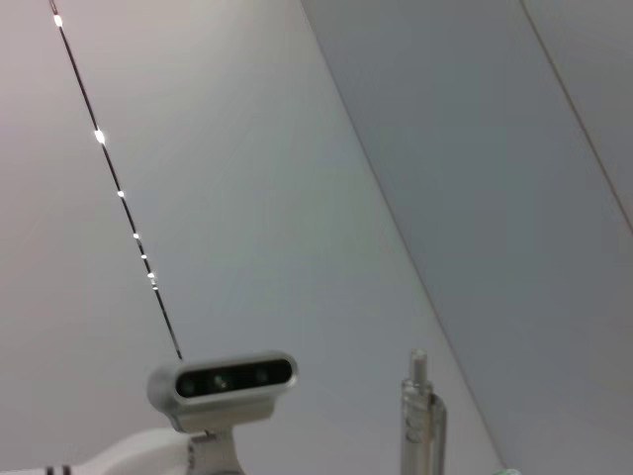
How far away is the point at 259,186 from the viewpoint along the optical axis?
90.3cm

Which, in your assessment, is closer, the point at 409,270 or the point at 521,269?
the point at 521,269

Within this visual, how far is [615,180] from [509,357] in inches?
12.36

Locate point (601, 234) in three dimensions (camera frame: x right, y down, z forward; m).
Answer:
(0.272, -0.005, 0.589)

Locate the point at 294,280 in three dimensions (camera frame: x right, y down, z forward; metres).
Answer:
(-0.043, 0.061, 0.881)

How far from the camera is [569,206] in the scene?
0.617 metres

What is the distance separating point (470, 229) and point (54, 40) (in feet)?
2.097

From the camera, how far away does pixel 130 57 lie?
897 millimetres

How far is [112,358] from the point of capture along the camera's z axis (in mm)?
780

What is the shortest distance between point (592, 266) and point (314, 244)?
40.9 cm

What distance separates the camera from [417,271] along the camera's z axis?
933mm

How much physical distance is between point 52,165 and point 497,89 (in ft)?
1.906

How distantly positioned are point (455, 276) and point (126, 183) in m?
0.481

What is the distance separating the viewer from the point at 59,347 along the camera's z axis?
765mm

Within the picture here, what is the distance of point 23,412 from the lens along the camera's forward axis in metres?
0.737

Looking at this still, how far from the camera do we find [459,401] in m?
0.902

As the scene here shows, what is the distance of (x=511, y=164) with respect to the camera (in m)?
0.674

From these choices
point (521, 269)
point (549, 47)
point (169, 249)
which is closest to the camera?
point (549, 47)

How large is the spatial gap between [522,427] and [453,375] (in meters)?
0.128

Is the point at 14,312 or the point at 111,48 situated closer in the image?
the point at 14,312

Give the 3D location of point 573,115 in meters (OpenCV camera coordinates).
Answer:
(0.239, -0.119, 0.579)

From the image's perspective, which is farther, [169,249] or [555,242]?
[169,249]

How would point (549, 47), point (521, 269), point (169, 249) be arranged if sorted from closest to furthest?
1. point (549, 47)
2. point (521, 269)
3. point (169, 249)
